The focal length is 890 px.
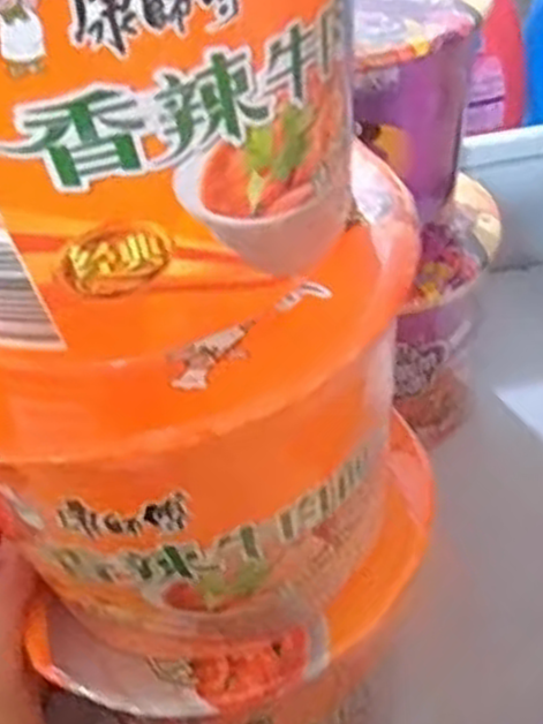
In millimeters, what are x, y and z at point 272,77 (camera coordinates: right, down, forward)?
(0, -50, 156)

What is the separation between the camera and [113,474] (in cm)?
19.6

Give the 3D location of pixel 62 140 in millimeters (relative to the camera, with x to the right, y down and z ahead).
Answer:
(-33, -36, 147)

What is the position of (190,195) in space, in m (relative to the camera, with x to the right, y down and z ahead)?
(-0.014, -0.030, 0.161)

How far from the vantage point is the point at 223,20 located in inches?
5.61

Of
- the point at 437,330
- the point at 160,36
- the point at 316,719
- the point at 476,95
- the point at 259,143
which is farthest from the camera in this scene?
the point at 476,95

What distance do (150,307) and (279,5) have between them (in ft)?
0.205

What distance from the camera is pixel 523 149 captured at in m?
0.489

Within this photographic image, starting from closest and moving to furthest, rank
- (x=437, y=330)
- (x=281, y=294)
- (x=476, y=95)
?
(x=281, y=294) < (x=437, y=330) < (x=476, y=95)

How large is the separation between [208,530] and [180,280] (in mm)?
62

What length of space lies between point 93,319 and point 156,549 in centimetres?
5.8

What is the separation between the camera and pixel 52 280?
17.1cm

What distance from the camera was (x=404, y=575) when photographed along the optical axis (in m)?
0.262

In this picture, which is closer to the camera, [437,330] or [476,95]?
[437,330]

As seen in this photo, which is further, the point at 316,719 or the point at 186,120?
the point at 316,719

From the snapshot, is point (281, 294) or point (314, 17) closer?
point (314, 17)

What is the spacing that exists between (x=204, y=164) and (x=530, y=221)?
1.327ft

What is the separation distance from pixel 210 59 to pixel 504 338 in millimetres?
434

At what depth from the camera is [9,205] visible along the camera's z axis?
6.22 inches

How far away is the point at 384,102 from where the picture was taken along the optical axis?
0.306m

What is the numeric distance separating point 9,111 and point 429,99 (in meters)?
0.214

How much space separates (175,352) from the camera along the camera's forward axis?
191mm

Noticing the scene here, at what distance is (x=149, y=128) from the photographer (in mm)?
149
